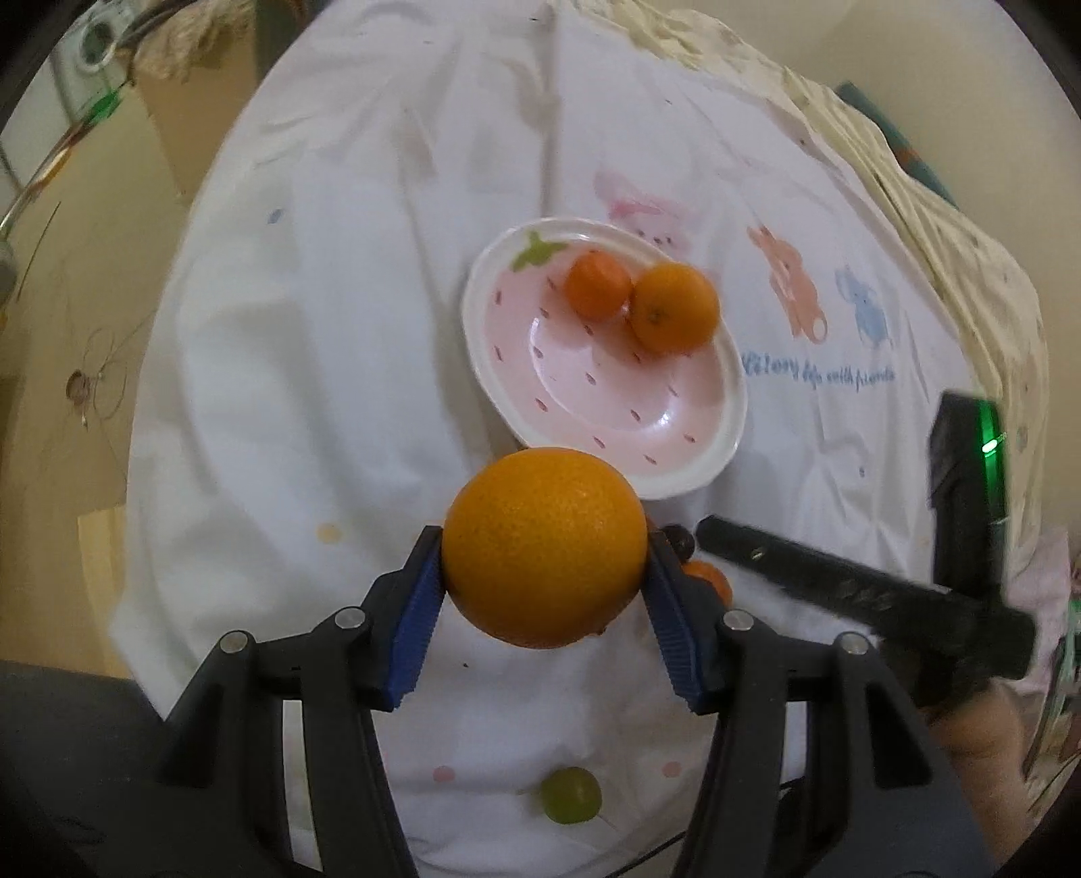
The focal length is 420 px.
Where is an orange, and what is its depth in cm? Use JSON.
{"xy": [546, 535], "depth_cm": 9.3}
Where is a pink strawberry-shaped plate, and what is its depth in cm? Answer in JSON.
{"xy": [565, 379], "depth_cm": 24.9}
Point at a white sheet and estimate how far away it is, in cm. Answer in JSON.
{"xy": [313, 419], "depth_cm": 17.2}
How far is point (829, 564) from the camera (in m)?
0.117
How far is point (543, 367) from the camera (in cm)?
24.6
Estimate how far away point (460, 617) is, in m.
0.179
